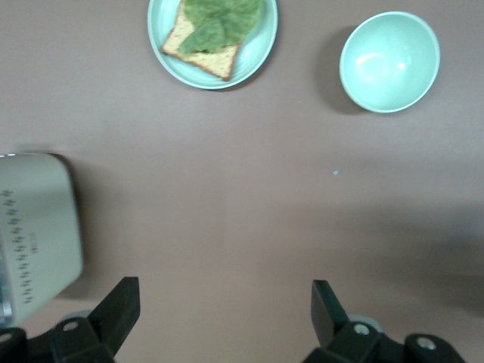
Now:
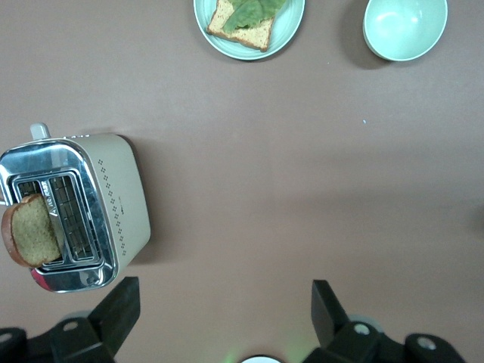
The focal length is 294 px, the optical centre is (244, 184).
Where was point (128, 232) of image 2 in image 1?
[41, 273]
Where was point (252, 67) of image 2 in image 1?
[211, 97]
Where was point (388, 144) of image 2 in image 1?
[360, 202]
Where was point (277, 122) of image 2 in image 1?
[234, 162]
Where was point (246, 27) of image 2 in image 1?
[206, 52]
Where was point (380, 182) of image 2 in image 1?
[346, 243]
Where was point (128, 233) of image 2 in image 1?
[41, 274]
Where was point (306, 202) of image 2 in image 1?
[261, 255]
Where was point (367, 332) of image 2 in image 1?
on the gripper
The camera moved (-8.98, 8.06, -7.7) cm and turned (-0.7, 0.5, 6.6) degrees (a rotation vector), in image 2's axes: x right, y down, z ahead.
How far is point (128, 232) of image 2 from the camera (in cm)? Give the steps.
In image 1: (41, 273)
Lens distortion: small
Without the rotation = (41, 273) rotated by (0.7, -0.5, -6.6) degrees = (49, 293)
Shift in x = 49 - 128 = -79 px
Pixels from centre = 49 - 244 = -195 px
Depth = (focal length × move right - pixels from centre × move ahead) / shift = (294 × (-8.98) - (-195) × (-7.7)) / (-79) = (-2640.12 - 1501.5) / (-79) = -4141.62 / (-79) = 52.4 cm
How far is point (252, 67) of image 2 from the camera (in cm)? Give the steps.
In image 1: (211, 97)
Lens distortion: small
Without the rotation = (211, 97) rotated by (0.7, -0.5, -6.6) degrees = (198, 98)
Shift in x = 198 - 252 = -54 px
Pixels from centre = 198 - 244 = -46 px
Depth = (focal length × move right - pixels from centre × move ahead) / shift = (294 × (-8.98) - (-46) × (-7.7)) / (-54) = (-2640.12 - 354.2) / (-54) = -2994.32 / (-54) = 55.5 cm
